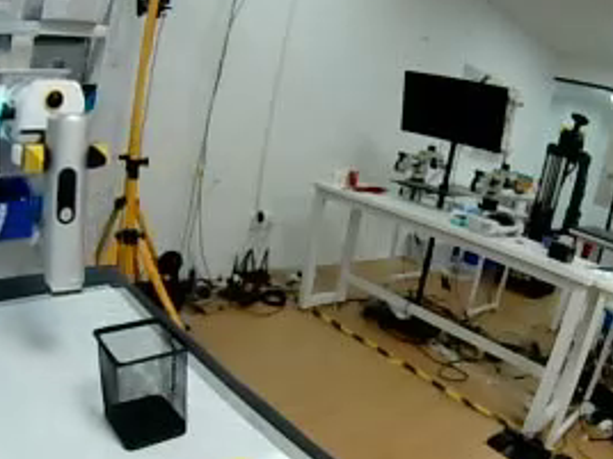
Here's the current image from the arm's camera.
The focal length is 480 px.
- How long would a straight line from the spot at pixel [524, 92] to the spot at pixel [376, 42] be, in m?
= 2.37
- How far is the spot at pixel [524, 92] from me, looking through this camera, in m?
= 4.85
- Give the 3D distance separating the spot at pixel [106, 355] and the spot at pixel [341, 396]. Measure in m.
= 1.69
